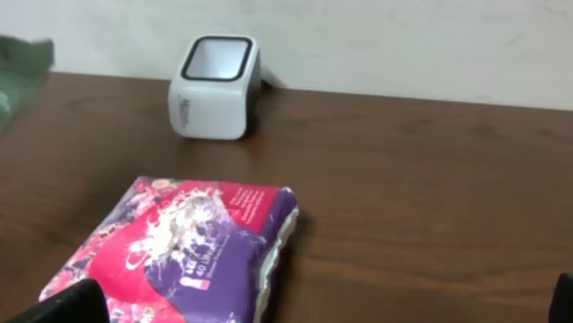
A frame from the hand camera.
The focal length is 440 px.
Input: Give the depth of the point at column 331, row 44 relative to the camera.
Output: 0.577 meters.
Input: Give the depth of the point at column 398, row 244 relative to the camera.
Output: 0.345 meters.
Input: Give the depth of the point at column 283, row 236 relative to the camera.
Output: 0.307 meters.
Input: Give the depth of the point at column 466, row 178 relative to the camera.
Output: 0.419 meters.
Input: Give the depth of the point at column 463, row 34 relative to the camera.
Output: 0.526 meters.
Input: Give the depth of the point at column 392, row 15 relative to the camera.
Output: 0.538 meters.
